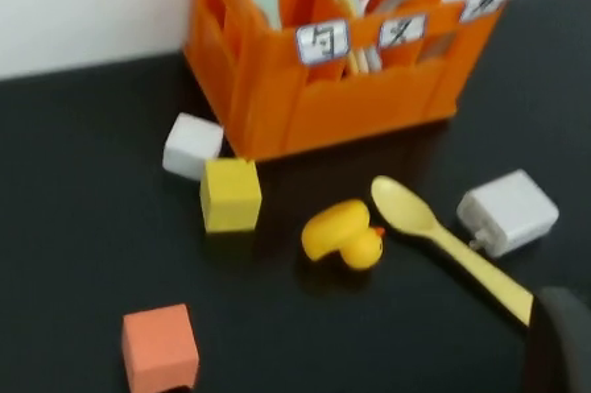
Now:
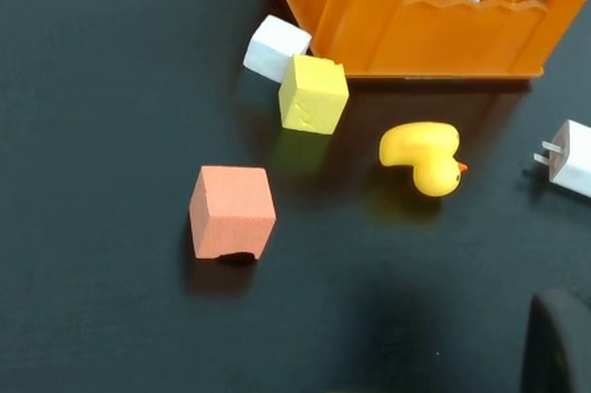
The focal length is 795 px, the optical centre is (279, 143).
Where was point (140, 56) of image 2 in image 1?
[60, 180]
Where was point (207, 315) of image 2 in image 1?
out of view
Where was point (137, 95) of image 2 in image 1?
[61, 228]
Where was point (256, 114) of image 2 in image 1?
[179, 221]
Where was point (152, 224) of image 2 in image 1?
[87, 373]
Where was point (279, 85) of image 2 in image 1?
[198, 184]
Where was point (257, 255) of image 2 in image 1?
[191, 385]
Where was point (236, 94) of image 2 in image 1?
[158, 203]
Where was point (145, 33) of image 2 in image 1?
[63, 152]
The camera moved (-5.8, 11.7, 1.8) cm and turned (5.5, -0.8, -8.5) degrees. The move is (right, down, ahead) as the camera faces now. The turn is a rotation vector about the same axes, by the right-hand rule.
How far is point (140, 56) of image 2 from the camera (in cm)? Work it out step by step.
In image 1: (60, 180)
Lens distortion: small
Without the rotation = (60, 180) rotated by (-5.5, 0.8, 8.5) degrees = (62, 224)
Disparity in y = 224 - 56 = 168 px
Pixels from centre = 224 - 143 = 81 px
Depth = (focal length × move down - pixels from centre × move ahead) / disparity = (795 × 11.7 - 81 × 1.8) / 168 = (9301.5 - 145.8) / 168 = 9155.7 / 168 = 54.5 cm
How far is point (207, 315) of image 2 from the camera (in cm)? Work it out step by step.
In image 1: out of view, so can't triangulate
Depth ≈ 40.9 cm
